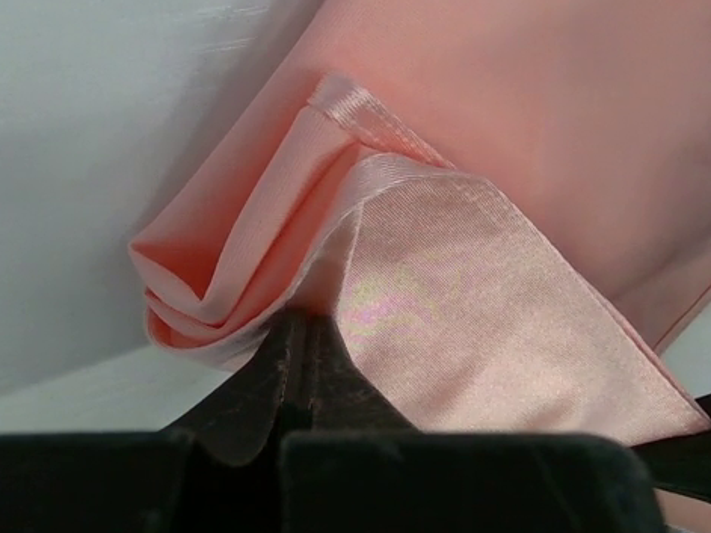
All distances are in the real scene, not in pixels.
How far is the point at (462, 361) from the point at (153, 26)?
0.142 meters
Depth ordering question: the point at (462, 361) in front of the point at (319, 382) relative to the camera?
Nope
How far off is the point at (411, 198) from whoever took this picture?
0.156 meters
